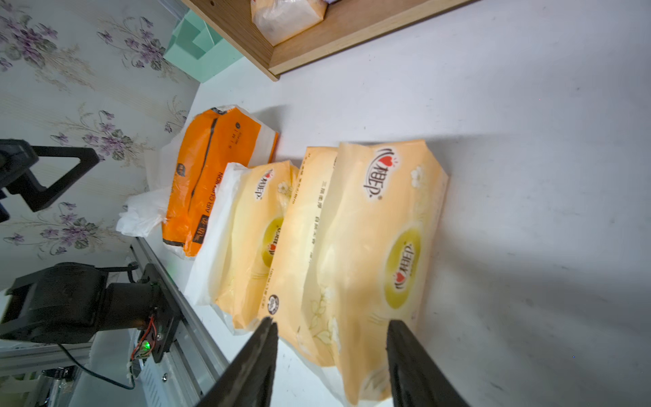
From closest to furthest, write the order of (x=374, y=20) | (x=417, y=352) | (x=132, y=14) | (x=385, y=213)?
(x=417, y=352) < (x=385, y=213) < (x=374, y=20) < (x=132, y=14)

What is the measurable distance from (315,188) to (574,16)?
6.81 inches

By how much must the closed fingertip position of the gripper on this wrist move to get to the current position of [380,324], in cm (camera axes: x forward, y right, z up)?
(1.1, 2.5, -0.2)

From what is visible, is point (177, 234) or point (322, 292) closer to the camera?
point (322, 292)

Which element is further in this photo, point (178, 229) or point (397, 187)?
point (178, 229)

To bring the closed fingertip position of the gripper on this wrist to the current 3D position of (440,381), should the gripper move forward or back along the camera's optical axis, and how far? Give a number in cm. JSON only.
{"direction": "back", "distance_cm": 3.2}

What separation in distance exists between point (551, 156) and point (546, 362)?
9.3 cm

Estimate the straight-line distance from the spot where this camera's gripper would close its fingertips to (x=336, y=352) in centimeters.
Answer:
1.1

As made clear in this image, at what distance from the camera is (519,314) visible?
4.39 inches

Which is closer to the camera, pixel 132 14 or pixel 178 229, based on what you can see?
pixel 178 229

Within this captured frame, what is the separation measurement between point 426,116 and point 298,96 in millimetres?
165

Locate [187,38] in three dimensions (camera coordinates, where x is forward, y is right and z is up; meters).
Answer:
(0.499, -0.304, 0.335)

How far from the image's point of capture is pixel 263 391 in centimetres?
8.2

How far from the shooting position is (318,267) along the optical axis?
12.0 centimetres

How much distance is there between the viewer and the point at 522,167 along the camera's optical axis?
0.125 m

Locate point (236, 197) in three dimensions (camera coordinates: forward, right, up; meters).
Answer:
(0.195, -0.076, 0.004)

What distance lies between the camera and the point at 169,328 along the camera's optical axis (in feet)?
1.014

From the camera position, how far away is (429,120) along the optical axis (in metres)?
0.165

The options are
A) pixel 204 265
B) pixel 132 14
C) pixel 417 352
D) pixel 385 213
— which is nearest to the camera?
pixel 417 352

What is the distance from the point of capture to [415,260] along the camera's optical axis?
11.7 cm

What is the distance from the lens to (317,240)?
12.4cm

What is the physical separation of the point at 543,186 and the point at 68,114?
786 mm

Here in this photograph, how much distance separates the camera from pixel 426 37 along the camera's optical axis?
0.608 feet

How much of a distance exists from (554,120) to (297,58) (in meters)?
0.255

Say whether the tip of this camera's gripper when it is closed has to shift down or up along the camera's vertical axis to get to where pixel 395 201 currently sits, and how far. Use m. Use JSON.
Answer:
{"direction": "up", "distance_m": 0.051}

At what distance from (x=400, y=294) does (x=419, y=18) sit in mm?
207

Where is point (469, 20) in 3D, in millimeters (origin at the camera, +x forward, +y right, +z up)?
(166, 105, 124)
